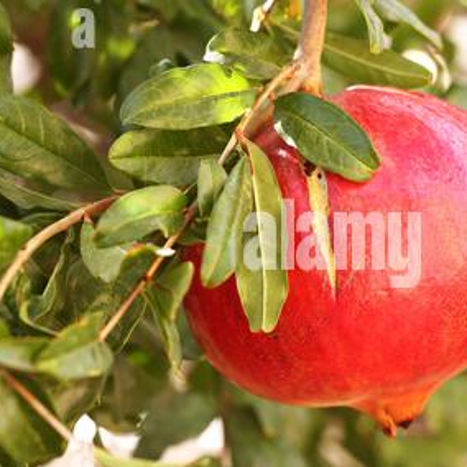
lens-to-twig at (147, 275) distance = 50.3 cm
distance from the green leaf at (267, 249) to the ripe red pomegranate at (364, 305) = 3.0 cm
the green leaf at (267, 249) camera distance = 50.7 cm
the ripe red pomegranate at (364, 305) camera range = 51.5 cm
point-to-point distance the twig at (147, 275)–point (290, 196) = 4.6 cm
